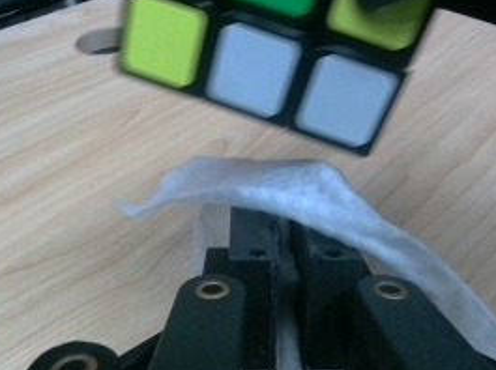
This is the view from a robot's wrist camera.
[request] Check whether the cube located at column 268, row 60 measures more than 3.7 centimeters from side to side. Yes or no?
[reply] no
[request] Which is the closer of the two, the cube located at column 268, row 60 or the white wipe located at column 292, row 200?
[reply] That would be the cube.
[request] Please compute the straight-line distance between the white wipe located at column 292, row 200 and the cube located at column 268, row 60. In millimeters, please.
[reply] The distance is about 35 millimeters.
